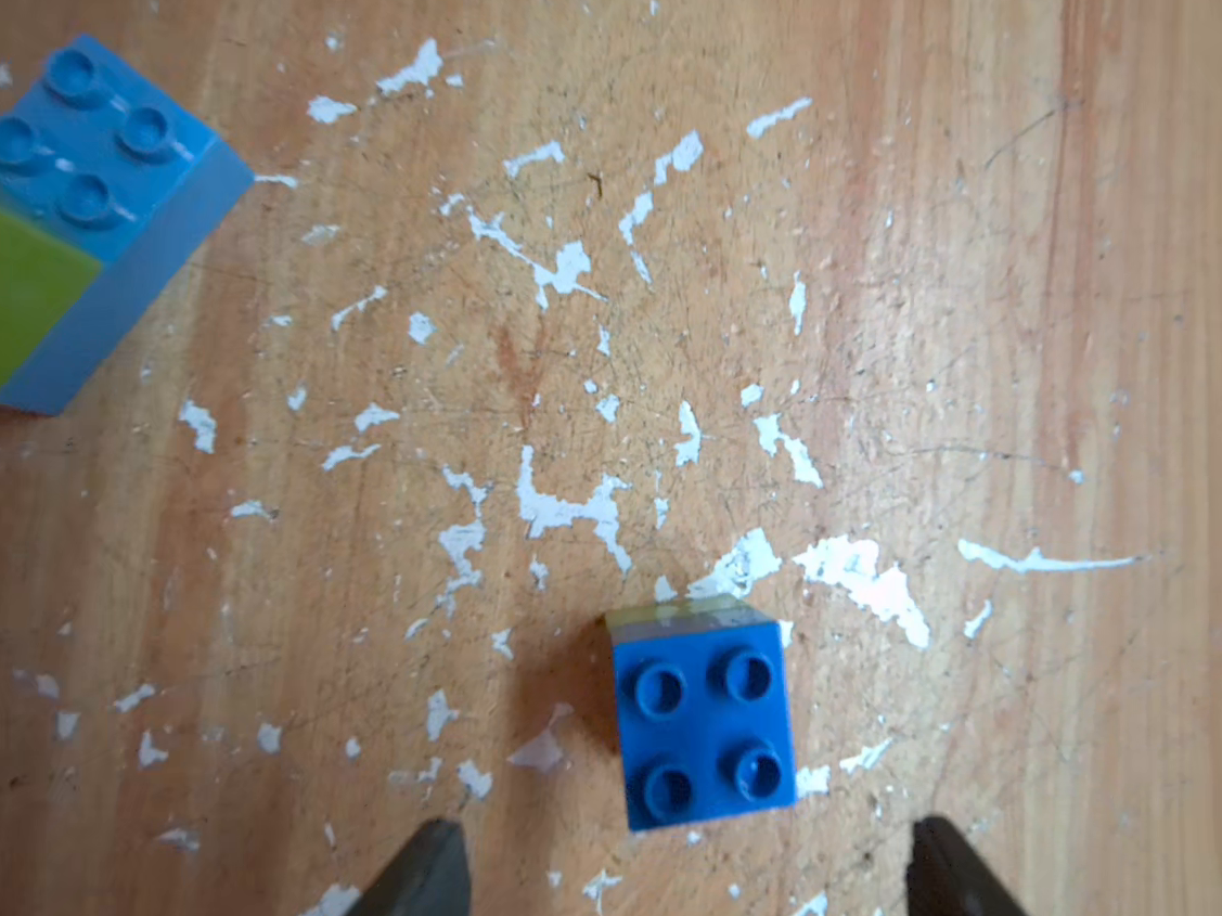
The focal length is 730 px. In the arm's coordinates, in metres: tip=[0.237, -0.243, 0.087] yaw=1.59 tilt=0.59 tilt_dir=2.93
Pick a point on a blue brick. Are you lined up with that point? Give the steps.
Blue brick: pixel (700, 719)
Spot straight below the gripper: (655, 770)
Error right in the picture ≈ 0.009 m
Error up in the picture ≈ 0.007 m
Picture right, in the arm's axes = (cos(yaw), sin(yaw)) = (cos(1.59), sin(1.59)) = (-0.019, 1.000)
Picture up, in the arm's axes = (-sin(yaw), cos(yaw)) = (-1.000, -0.019)
Move = error right × picture right + error up × picture up = 0.009 × (-0.019, 1.000) + 0.007 × (-1.000, -0.019) = (-0.007, 0.009) m
New position = tip + move = (0.237, -0.243) + (-0.007, 0.009) = (0.230, -0.234) m
Distance to move = √((-0.007)² + 0.009²) = 0.011 m
Lined up (within 0.02 m)? 0.011 < 0.02, so yes
